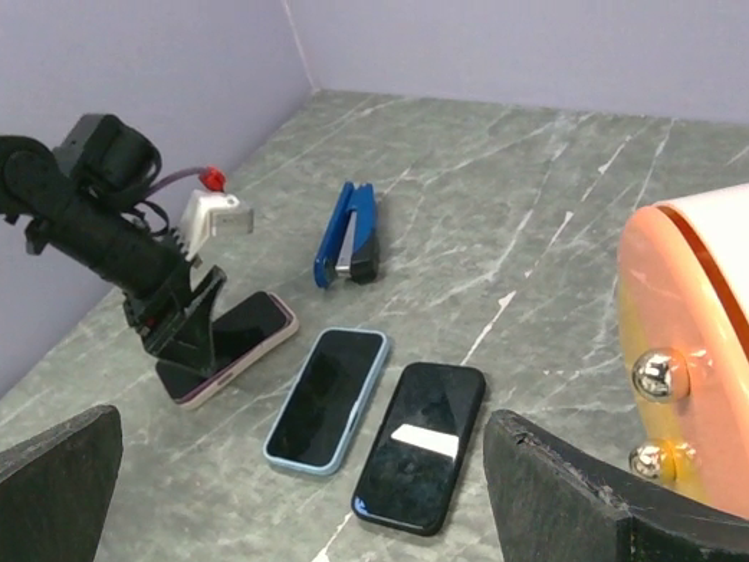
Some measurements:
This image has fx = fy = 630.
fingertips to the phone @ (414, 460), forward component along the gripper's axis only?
About 16.9 centimetres

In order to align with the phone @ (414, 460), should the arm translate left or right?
Right

